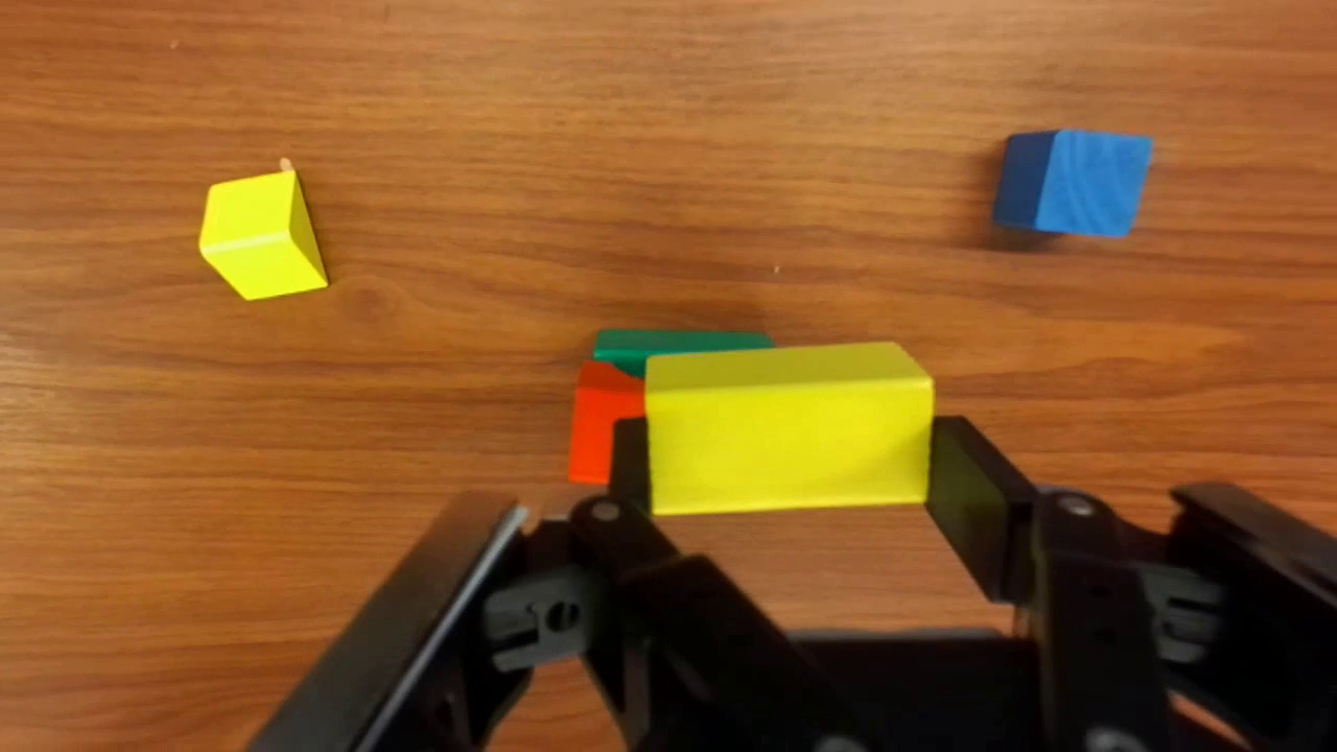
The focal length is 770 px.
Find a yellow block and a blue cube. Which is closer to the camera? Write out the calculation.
Yellow block: at (791, 426), depth: about 16.4 cm
Blue cube: at (1074, 170), depth: about 22.8 cm
Comparison: 16.4 < 22.8
Closer: yellow block
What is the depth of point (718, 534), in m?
0.296
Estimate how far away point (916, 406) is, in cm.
16.1
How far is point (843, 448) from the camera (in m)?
0.165
